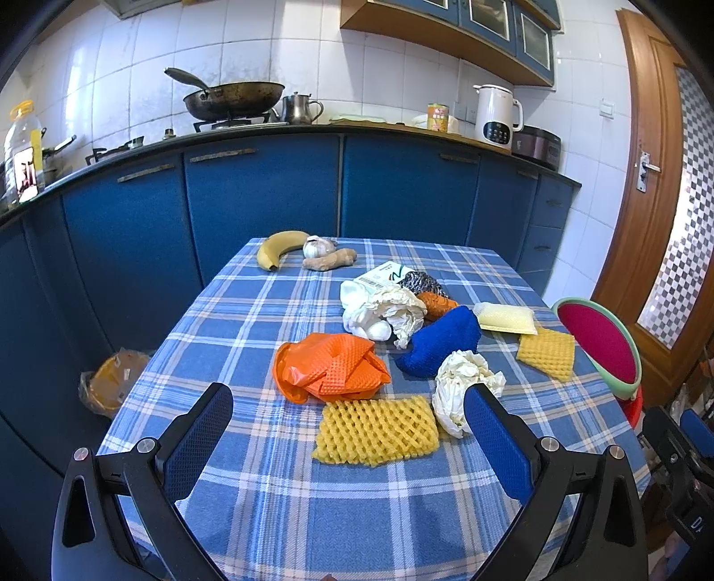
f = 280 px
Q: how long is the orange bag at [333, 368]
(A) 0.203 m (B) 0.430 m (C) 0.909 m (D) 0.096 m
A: (D)
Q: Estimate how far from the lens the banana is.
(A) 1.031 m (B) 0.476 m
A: (B)
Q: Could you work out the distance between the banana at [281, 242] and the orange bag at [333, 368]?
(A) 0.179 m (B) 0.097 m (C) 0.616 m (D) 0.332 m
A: (D)
